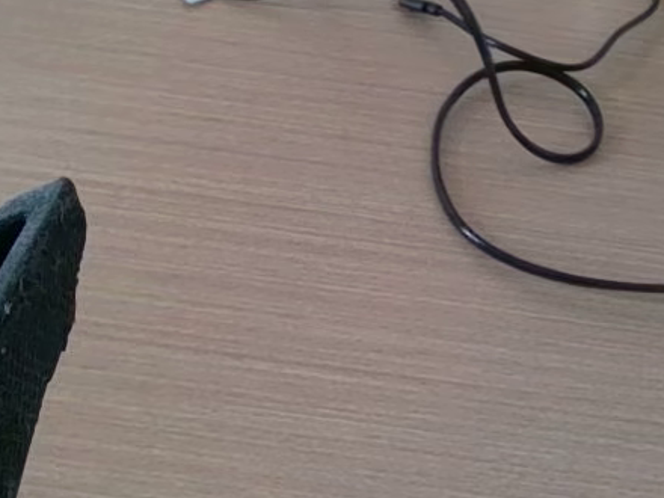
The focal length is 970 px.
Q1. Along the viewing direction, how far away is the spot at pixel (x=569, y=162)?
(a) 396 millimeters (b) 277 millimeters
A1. a

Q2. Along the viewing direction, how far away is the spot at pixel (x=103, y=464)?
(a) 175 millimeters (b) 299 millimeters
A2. b

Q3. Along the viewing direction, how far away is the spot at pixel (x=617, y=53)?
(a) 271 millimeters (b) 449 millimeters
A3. b

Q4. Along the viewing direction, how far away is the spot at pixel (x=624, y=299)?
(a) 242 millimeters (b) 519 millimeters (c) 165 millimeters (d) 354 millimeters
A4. d

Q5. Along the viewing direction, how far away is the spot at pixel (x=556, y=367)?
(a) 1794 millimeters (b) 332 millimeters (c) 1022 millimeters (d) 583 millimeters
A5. b

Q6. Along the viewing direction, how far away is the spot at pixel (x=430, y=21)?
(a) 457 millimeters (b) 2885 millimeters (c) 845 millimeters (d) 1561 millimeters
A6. a

